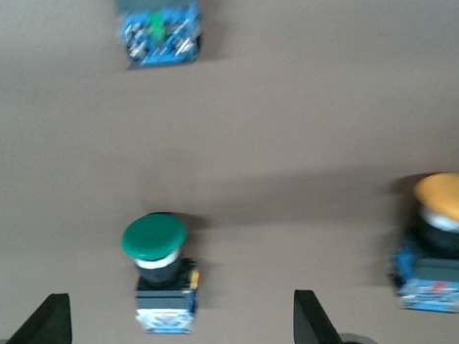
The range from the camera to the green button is 22.9 cm.
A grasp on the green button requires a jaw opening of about 3.8 cm.
